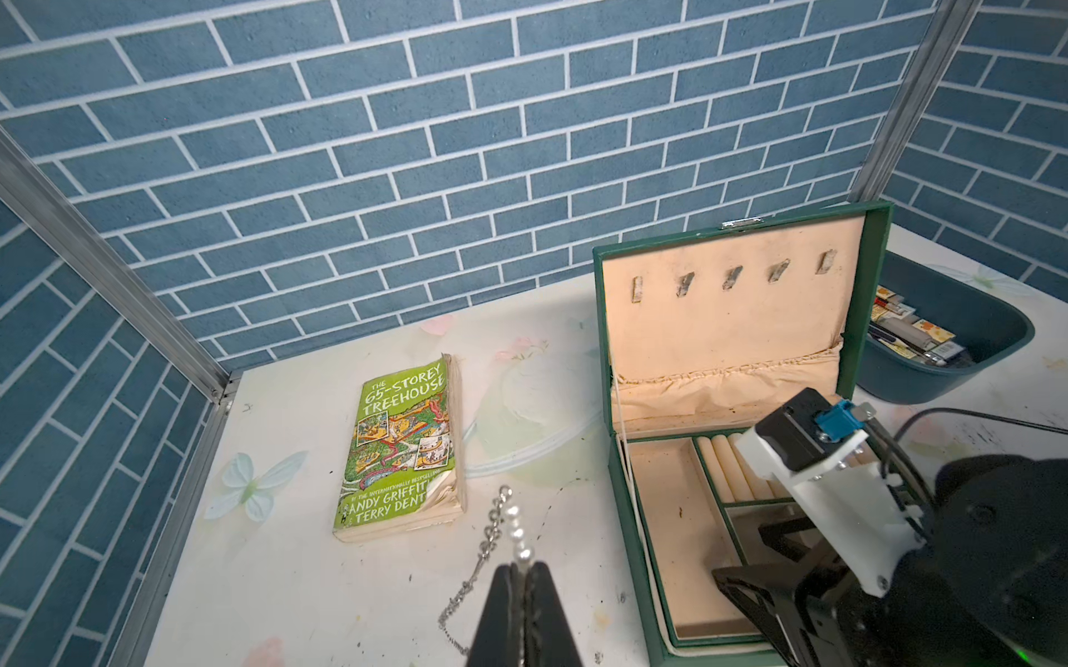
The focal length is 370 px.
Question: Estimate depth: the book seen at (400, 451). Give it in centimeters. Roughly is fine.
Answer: 42 centimeters.

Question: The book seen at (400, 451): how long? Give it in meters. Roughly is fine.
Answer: 0.19 meters.

